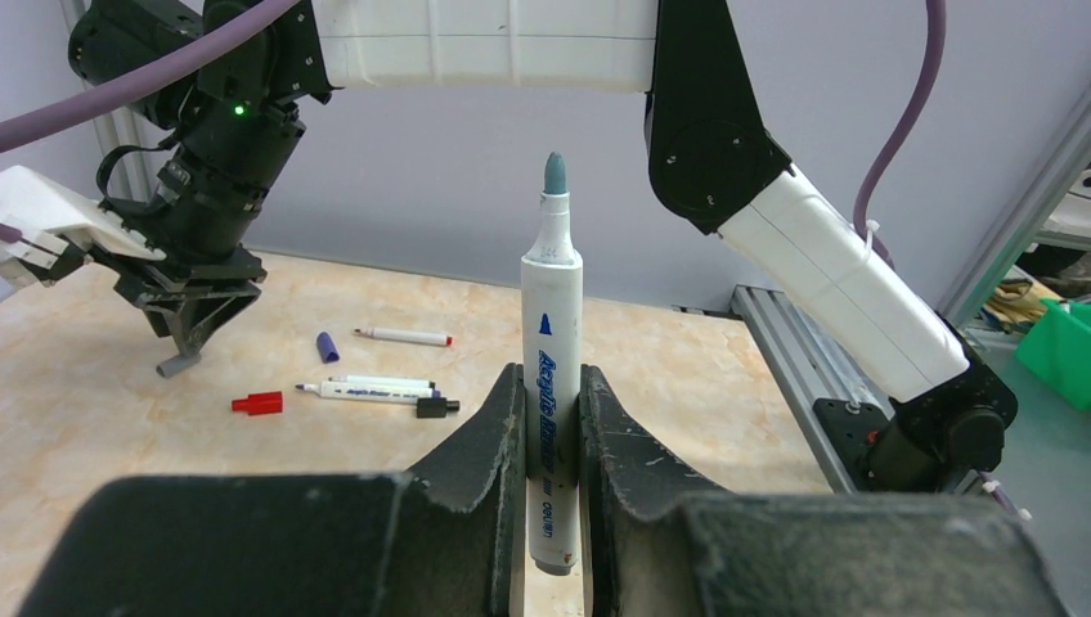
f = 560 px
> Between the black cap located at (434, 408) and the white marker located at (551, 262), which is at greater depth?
The black cap, by depth.
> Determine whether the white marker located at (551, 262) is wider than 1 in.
no
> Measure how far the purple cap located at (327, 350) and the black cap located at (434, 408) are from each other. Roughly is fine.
I'd say 4 in.
